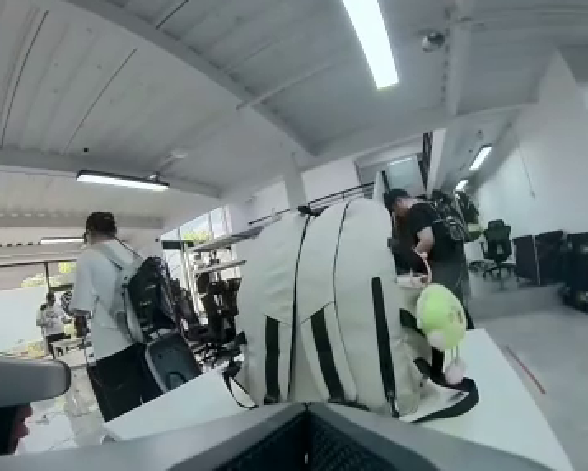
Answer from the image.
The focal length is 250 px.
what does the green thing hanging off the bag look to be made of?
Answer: It looks like soft plush fabric.
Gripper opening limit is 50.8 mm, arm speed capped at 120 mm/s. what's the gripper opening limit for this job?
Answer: The gripper opening limit is 50.8 mm.
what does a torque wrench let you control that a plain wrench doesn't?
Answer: how tight the fastener gets
Range to the point at (526,349)? [m] Round it.
Answer: 1.5
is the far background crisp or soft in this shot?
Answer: It's soft, with the people and gear in the back looking a bit blurry.
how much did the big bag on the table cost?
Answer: can't tell from a photo
